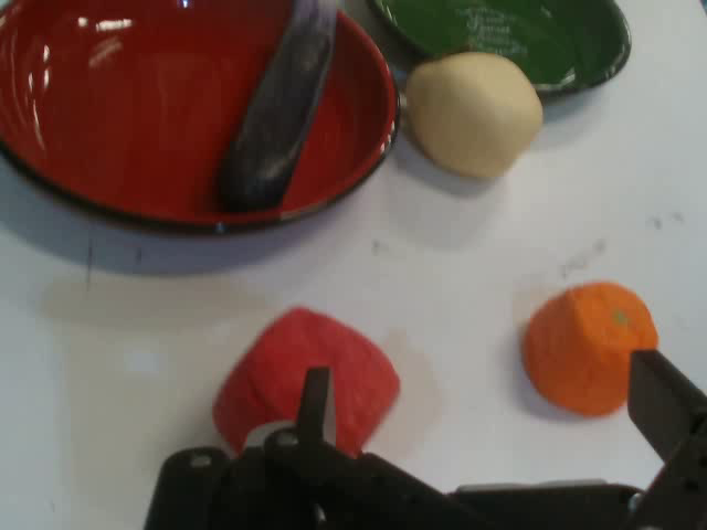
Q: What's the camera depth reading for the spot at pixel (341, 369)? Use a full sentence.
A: Relative to the camera, the spot at pixel (341, 369) sits at a depth of 27 cm.
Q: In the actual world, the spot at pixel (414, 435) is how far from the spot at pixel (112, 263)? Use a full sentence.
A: In the real scene, the spot at pixel (414, 435) and the spot at pixel (112, 263) are separated by 18 cm, point to point.
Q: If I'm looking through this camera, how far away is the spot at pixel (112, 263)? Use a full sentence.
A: The spot at pixel (112, 263) lies at roughly 35 cm from the camera.
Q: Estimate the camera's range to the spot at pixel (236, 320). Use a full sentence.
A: The camera is separated from the spot at pixel (236, 320) by 35 cm.
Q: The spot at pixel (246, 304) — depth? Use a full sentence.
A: The picture puts the spot at pixel (246, 304) at a depth of 35 cm.
